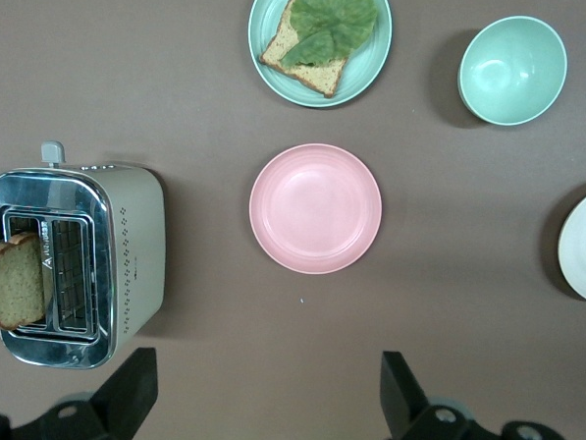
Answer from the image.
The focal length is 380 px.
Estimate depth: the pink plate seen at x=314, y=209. It's roughly 596 millimeters from the lens.
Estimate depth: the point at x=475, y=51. It's roughly 516 millimeters from the lens.
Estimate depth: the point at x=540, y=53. It's roughly 510 millimeters from the lens.
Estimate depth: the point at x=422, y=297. It's roughly 609 millimeters from the lens.
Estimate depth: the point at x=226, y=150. It's roughly 588 millimeters from the lens.
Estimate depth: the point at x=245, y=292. It's roughly 628 millimeters from the lens.
